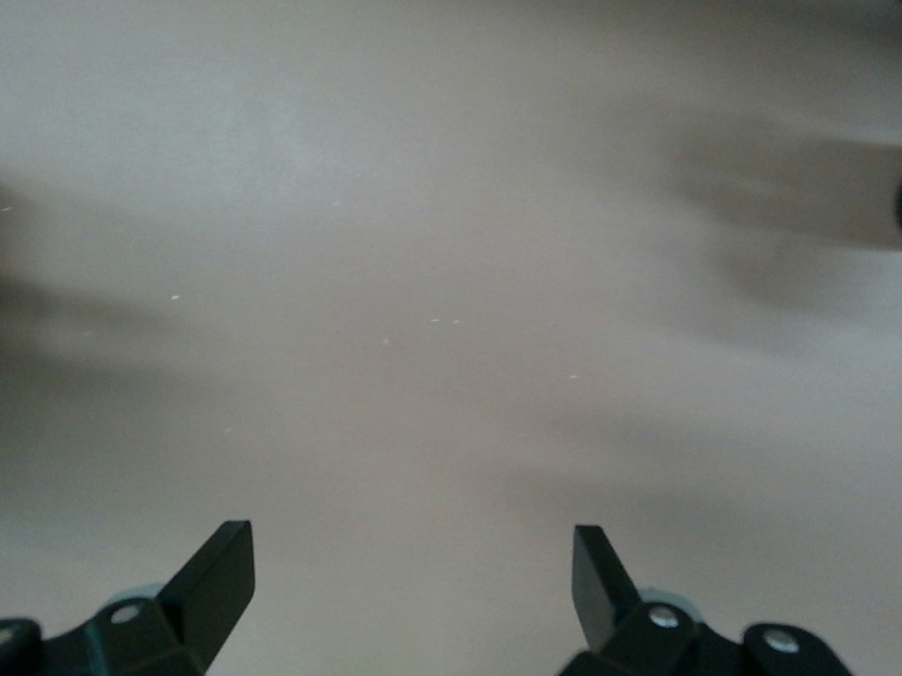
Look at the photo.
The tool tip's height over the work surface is forty centimetres.
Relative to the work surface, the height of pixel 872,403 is zero centimetres.
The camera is fifty-five centimetres above the work surface.
